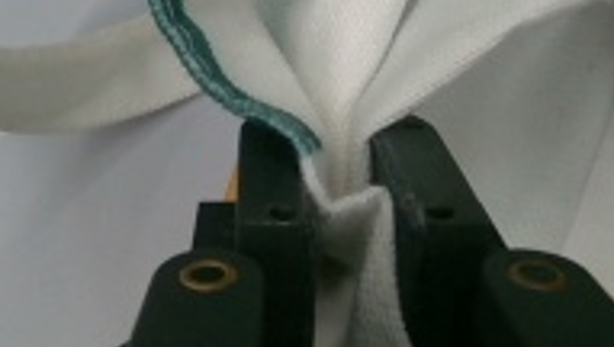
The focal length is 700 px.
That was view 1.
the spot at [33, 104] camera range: 157 mm
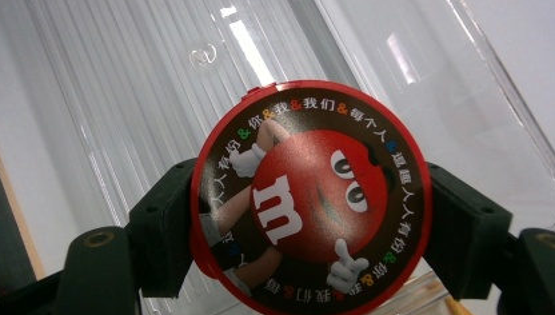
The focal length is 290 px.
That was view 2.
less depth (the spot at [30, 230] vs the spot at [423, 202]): The spot at [423, 202]
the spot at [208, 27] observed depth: 164 mm
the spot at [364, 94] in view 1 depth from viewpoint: 101 mm
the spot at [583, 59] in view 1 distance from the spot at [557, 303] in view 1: 92 mm
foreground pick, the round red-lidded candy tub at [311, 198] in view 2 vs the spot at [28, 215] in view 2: The round red-lidded candy tub at [311, 198] in view 2
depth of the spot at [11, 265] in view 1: 159 mm
